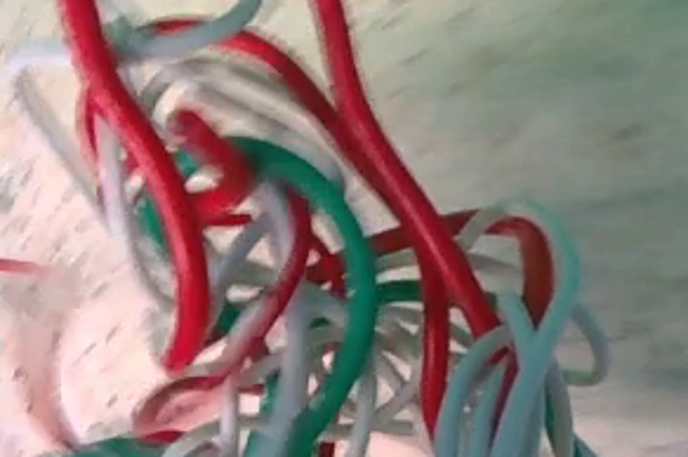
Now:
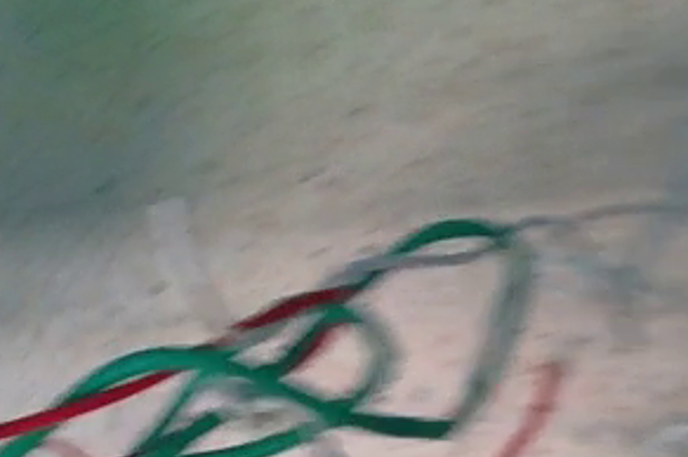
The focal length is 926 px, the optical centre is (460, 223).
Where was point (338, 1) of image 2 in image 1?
[668, 57]
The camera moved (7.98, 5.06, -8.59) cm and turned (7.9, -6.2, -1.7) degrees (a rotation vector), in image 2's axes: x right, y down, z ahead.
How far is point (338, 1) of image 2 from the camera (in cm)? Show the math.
In image 1: (668, 57)
Lens distortion: small
With the camera's turn undone = (668, 57) rotated by (-7.9, 6.2, 1.7) degrees = (776, 191)
Disparity in x = 776 - 338 = 438 px
Pixels from centre = 776 - 460 = 316 px
Depth = (focal length * move right - pixels from centre * move ahead) / disparity = (926 * 7.98 - 316 * (-8.59)) / 438 = (7389.48 - (-2714.44)) / 438 = 10103.92 / 438 = 23.1 cm
